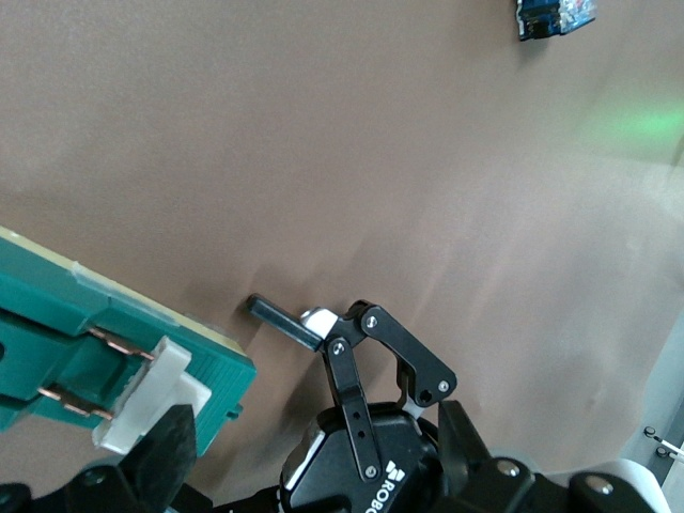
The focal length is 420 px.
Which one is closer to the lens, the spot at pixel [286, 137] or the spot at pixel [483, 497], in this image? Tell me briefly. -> Going with the spot at pixel [483, 497].
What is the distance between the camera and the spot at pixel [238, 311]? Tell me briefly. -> I'd estimate 199 millimeters.
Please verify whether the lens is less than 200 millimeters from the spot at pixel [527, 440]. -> Nope
